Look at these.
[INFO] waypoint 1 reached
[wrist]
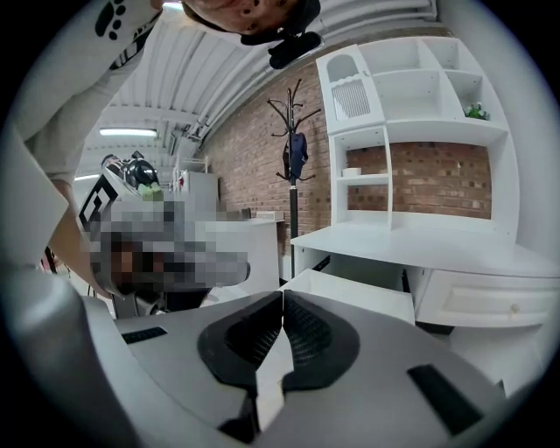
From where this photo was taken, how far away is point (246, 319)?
Roughly 67 mm from the viewpoint.
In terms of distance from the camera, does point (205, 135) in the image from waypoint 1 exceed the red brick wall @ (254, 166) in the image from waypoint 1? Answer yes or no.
Yes
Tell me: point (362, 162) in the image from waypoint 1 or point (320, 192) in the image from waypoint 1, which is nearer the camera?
Point (362, 162) in the image from waypoint 1, it seems.
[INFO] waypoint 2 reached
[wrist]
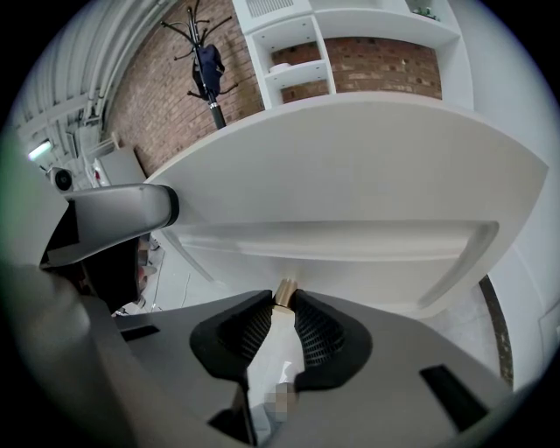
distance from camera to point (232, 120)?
Estimated at 798 mm.
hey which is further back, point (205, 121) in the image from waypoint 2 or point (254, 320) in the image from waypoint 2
I think point (205, 121) in the image from waypoint 2.
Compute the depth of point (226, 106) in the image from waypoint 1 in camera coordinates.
1493 mm or so.
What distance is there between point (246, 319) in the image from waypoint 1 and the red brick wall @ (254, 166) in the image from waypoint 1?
That's roughly 1640 mm.
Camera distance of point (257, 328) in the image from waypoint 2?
I'd say 66 mm.
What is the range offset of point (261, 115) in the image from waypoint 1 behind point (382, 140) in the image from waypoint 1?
By about 726 mm.
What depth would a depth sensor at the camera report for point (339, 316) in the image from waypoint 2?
Looks like 51 mm.
